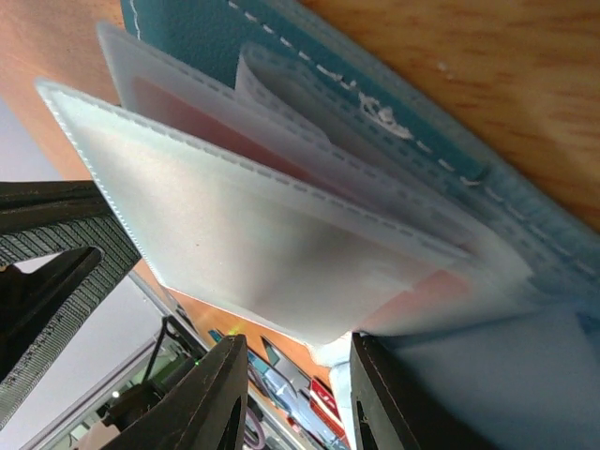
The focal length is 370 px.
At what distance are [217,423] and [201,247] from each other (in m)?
0.036

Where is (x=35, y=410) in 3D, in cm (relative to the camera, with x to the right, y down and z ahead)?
(-48.2, 34.5, 67.1)

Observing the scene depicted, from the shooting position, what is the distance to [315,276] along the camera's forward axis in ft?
0.248

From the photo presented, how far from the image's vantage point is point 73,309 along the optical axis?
0.344ft

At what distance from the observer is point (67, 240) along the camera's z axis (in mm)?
94

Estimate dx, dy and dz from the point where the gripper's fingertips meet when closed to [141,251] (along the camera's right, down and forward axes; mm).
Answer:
(-45, -25, 9)

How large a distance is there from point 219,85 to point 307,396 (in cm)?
18.4

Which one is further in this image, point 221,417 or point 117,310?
point 117,310

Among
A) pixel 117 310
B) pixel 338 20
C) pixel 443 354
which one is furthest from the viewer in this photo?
pixel 117 310

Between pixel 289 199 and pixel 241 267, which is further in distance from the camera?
pixel 241 267

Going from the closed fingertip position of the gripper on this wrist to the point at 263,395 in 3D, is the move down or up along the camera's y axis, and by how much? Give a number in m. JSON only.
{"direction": "down", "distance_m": 0.130}

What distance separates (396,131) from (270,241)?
0.105 ft

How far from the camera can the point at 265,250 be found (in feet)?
0.242

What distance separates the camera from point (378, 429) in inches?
2.81

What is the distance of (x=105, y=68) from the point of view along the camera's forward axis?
11.5 centimetres

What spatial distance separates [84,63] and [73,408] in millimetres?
801

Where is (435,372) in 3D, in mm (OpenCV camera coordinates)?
(26, 29, 70)

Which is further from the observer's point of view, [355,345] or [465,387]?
[355,345]

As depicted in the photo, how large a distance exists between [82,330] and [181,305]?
1.475 ft

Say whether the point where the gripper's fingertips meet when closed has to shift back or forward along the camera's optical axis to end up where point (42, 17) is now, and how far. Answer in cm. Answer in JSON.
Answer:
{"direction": "forward", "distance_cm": 3.2}

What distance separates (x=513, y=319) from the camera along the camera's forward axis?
0.183 ft

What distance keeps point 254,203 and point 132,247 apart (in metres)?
0.060

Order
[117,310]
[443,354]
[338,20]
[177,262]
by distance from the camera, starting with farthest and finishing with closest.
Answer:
[117,310] → [177,262] → [443,354] → [338,20]

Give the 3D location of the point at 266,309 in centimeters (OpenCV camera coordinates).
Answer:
(-0.9, 2.4, 10.3)

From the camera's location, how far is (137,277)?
2.076 ft

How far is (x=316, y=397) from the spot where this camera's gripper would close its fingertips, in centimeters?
10.6

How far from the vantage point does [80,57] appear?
0.413 feet
